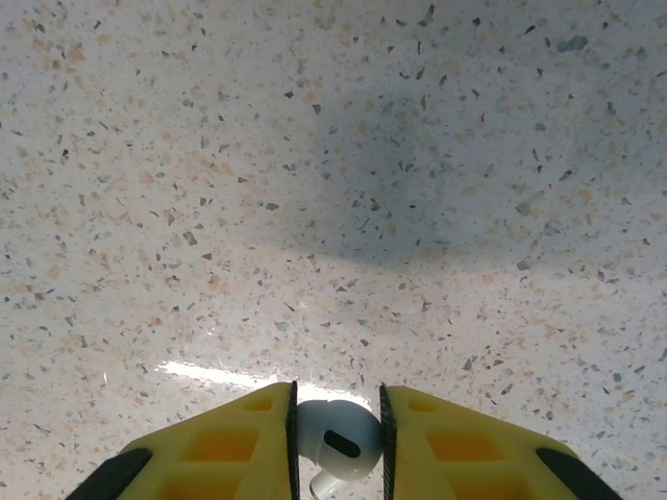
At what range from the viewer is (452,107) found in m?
0.112

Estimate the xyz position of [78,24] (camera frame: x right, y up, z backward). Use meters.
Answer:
(-0.071, 0.064, -0.112)

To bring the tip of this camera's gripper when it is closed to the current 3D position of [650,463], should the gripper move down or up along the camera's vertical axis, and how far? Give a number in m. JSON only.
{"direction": "down", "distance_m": 0.037}

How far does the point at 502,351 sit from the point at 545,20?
9.6 cm

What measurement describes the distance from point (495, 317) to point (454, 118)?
0.203ft

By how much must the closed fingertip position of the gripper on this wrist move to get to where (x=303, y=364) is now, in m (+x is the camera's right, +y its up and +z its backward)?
(-0.012, -0.002, -0.044)

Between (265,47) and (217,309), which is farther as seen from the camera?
(217,309)

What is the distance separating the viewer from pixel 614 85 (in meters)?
0.108

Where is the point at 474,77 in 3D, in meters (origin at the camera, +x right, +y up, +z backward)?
(0.038, 0.048, -0.109)

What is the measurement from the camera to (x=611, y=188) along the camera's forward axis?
0.115 meters

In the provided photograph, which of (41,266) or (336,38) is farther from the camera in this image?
(41,266)

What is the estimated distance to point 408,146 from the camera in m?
0.115

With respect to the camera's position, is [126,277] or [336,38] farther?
[126,277]

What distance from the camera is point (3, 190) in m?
0.127

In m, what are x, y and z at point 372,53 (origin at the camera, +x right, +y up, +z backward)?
(0.010, 0.054, -0.109)

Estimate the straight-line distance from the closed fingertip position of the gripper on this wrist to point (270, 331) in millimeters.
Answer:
48

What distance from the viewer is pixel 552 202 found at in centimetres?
11.7

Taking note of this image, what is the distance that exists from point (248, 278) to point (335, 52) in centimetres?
7.1

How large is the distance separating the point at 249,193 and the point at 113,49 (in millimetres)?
54

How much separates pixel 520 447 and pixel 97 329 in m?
0.134

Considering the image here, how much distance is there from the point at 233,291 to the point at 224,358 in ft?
0.083

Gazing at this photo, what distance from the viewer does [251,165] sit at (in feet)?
0.393

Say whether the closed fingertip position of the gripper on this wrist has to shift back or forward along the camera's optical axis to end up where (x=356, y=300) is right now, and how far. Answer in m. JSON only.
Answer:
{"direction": "forward", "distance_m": 0.036}

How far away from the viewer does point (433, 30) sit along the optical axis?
10.7 cm

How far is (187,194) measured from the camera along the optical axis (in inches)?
4.86
